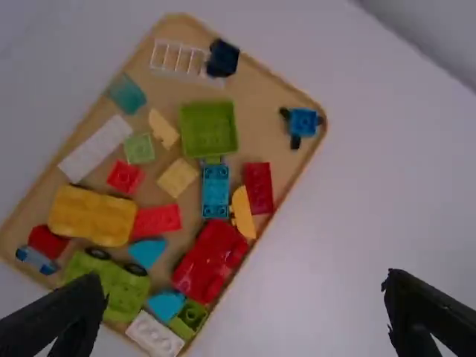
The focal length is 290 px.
(1) If this photo were rotated a full 360 degrees, would the pale yellow block seen at x=178, y=177 end up to the left or right of the yellow-orange vehicle block seen at x=91, y=216?
A) right B) left
Solution: A)
(2) If the yellow-orange vehicle block seen at x=91, y=216 were pulled directly toward the pale yellow block seen at x=178, y=177, would it move to the right or left in the image?
A) right B) left
Solution: A)
